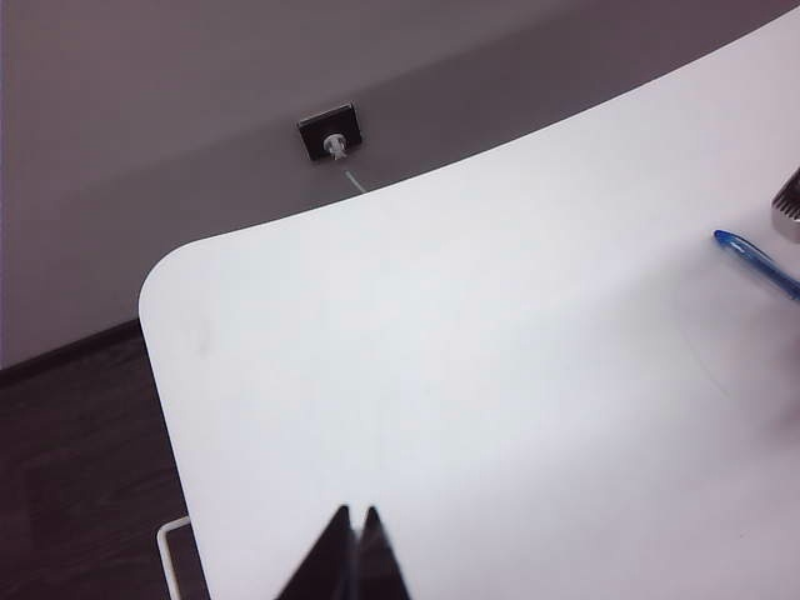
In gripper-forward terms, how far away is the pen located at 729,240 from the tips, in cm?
30.6cm from the fingertips.
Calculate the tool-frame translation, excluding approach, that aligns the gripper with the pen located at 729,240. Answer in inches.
The gripper should go 9.0in to the right and 3.0in down.
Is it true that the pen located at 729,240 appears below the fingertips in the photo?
No.
